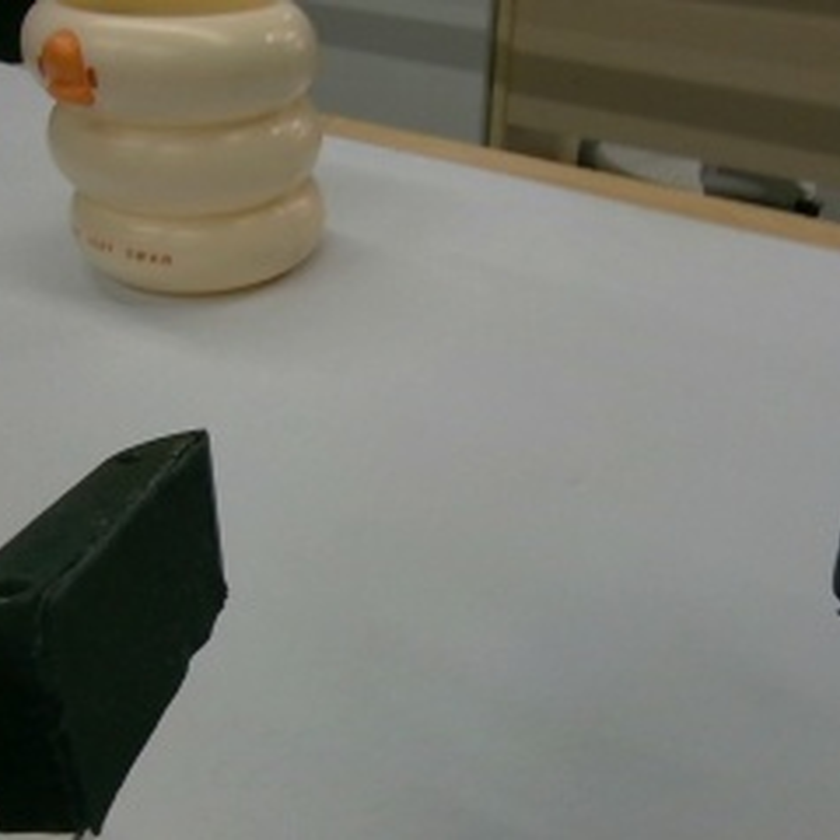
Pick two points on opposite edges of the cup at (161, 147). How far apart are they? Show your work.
Actual size ≈ 9.6 cm
Edges: (50, 147), (320, 147)
Size in pixels = 320 − 50 = 270 px
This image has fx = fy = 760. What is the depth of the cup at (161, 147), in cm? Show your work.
Depth = focal length × actual size ÷ size in pixels = 760 × 9.6 ÷ 270 = 27.0 cm
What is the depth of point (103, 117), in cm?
25.2
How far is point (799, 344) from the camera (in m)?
0.296
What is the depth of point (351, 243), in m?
0.347
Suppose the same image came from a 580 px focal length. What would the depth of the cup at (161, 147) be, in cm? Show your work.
Depth = focal length × actual size ÷ size in pixels = 580 × 9.6 ÷ 270 = 20.6 cm
